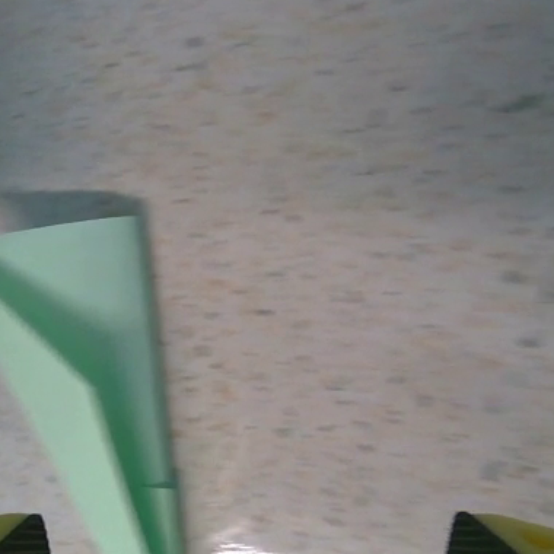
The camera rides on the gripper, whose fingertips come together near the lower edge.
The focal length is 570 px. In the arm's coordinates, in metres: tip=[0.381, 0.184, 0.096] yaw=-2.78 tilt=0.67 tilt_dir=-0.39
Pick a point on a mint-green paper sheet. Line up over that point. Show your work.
Mint-green paper sheet: at (59, 299)
Where the gripper would land: (396, 442)
Offset right in the image: about -0.128 m
Offset up in the image: about 0.045 m
Image right, in the arm's axes = (cos(yaw), sin(yaw)) = (cos(-2.78), sin(-2.78)) = (-0.935, -0.354)
Image up, in the arm's axes = (-sin(yaw), cos(yaw)) = (0.354, -0.935)
Move = offset right * image right + offset up * image up = -0.128 * (-0.935, -0.354) + 0.045 * (0.354, -0.935) = (0.136, 0.003) m
New position = tip + move = (0.381, 0.184) + (0.136, 0.003) = (0.517, 0.187) m
Length of the move = sqrt(0.136^2 + 0.003^2) = 0.136 m
Lined up before moving (within 0.02 m)? 0.136 >= 0.02, so no
